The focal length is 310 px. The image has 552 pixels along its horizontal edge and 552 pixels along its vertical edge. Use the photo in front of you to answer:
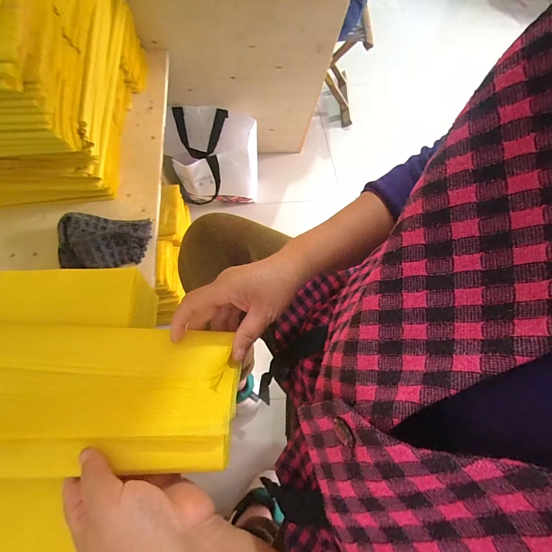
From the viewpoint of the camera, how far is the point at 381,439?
13.5 centimetres

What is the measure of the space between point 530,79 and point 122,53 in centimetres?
62.9

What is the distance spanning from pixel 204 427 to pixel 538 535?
0.637ft

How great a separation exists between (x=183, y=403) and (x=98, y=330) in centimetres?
12.5

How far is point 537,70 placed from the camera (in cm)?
13.1

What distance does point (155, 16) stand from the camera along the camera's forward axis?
61.3cm

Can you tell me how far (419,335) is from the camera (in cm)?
15.1

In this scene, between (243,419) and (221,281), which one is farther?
(243,419)

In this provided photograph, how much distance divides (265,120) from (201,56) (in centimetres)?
28.1

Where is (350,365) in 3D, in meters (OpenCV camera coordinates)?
(0.040, 0.049, 0.167)

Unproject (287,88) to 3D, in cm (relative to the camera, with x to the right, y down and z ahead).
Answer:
(3.2, -50.3, 82.3)

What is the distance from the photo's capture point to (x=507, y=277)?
0.134 metres

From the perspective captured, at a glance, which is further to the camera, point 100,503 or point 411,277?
point 100,503

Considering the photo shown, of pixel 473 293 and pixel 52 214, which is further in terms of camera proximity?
pixel 52 214

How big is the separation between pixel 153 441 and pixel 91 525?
0.057m

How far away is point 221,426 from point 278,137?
100.0 cm

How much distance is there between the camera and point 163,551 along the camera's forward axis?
7.10 inches

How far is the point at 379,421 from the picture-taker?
0.145 m

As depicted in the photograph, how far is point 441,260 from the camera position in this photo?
14.8 cm

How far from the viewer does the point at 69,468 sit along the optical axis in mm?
234

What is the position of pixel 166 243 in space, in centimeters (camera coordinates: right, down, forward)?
(-27.5, -8.1, 77.3)

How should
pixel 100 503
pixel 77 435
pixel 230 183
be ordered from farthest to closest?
1. pixel 230 183
2. pixel 77 435
3. pixel 100 503

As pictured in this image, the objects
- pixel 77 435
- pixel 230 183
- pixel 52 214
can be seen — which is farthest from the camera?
pixel 230 183
